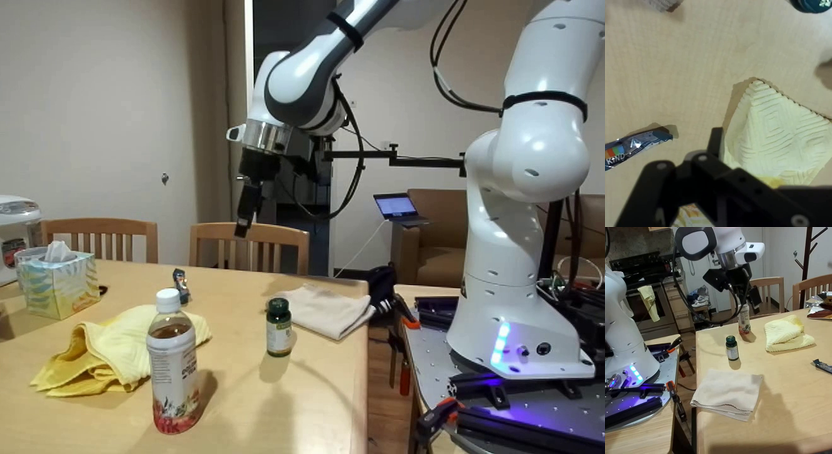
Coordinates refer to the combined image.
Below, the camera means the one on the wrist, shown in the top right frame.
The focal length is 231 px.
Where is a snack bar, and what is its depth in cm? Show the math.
Pixel: (631, 148)
Edge pixels: (625, 136), (634, 155)
Size in the image = √((634 − 625)² + (155 − 136)²) = 21 px
True size ≈ 4.0 cm
Distance from the camera = focal length × true size ÷ size in the image = 231 × 4.0 ÷ 21 = 44.0 cm
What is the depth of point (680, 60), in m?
0.37
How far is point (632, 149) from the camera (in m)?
0.44
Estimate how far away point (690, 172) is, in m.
0.11
